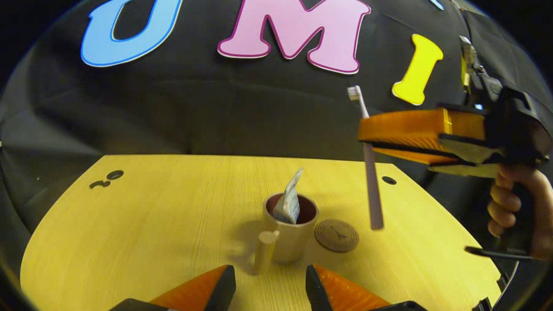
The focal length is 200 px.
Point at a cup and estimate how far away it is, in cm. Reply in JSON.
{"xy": [295, 234], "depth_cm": 24.1}
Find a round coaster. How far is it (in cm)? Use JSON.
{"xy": [337, 236], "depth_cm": 34.9}
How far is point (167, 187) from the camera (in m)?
0.404
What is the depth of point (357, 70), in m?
0.406
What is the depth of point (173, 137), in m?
0.486
